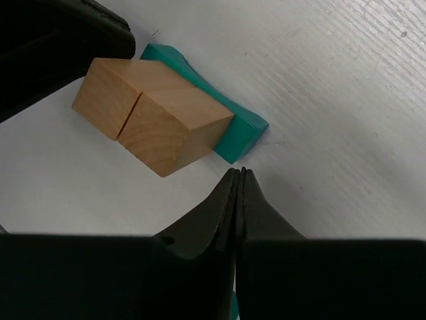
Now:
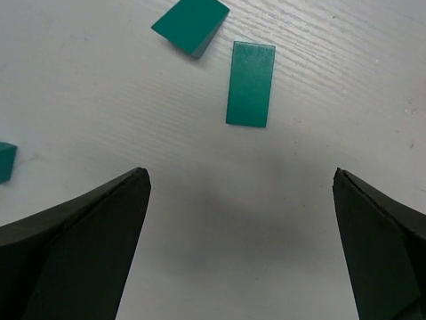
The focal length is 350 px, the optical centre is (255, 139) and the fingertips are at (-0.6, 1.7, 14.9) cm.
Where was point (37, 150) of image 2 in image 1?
[289, 136]
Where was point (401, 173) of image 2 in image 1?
out of view
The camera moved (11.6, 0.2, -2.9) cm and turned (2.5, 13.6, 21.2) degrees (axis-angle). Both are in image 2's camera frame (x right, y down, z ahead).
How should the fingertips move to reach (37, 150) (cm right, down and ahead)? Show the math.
Same point in image 1: (289, 136)
Lens distortion: small
Without the rotation = (289, 136) rotated by (-2.5, -13.6, -21.2) degrees = (207, 154)
Disparity in x = 207 - 37 = 170 px
Pixels from centre = 207 - 255 = -48 px
Depth = (focal length * move right - pixels from centre * move ahead) / disparity = (350 * 11.6 - (-48) * (-2.9)) / 170 = (4060 - 139.2) / 170 = 3920.8 / 170 = 23.1 cm
Right of the camera ≈ -14.6 cm
Down from the camera ≈ 0.7 cm
Offset = (right, down, depth) - fingertips = (-14.6, 0.7, 23.1) - (-0.6, 1.7, 14.9) = (-14.0, -1.0, 8.2) cm
Between the fingers? no
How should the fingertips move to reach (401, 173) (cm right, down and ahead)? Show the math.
Same point in image 1: out of view, so can't triangulate
Depth ≈ 23.3 cm
Right of the camera = (x - centre x) * depth / focal length = (401 - 255) * 23.3 / 350 = 9.7 cm
Down from the camera = (y - centre y) * depth / focal length = (173 - 139) * 23.3 / 350 = 2.3 cm
Offset = (right, down, depth) - fingertips = (9.7, 2.3, 23.3) - (-0.6, 1.7, 14.9) = (10.3, 0.6, 8.4) cm
Between the fingers? no
